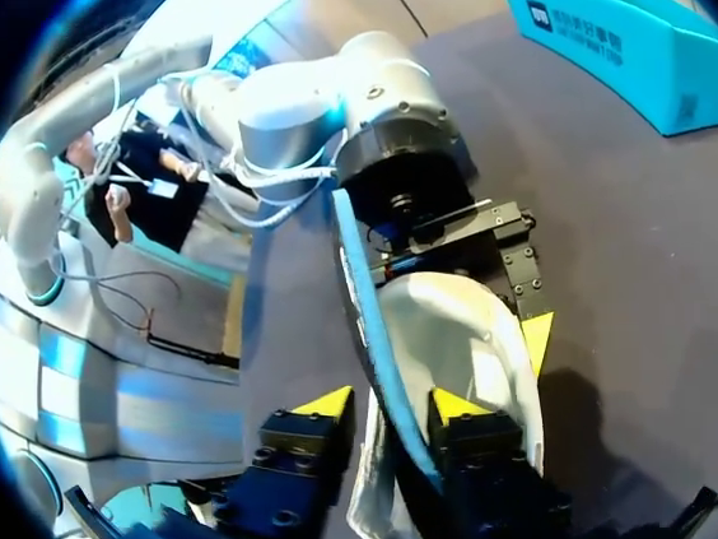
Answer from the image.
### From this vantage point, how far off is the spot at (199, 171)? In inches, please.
about 38.9 inches

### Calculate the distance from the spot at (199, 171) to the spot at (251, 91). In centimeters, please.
about 102.7 centimeters

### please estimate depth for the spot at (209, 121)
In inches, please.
about 12.2 inches

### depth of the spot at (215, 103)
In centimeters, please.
about 29.6 centimeters

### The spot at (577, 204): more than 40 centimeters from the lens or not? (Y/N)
N

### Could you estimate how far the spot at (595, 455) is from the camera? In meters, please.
about 0.092 meters

